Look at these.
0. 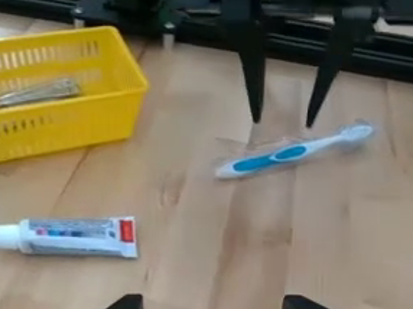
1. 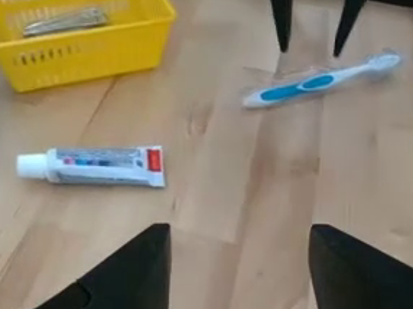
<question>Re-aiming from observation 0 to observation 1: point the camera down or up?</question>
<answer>Down.</answer>
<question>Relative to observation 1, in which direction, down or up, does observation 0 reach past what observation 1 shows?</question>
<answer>Up.</answer>
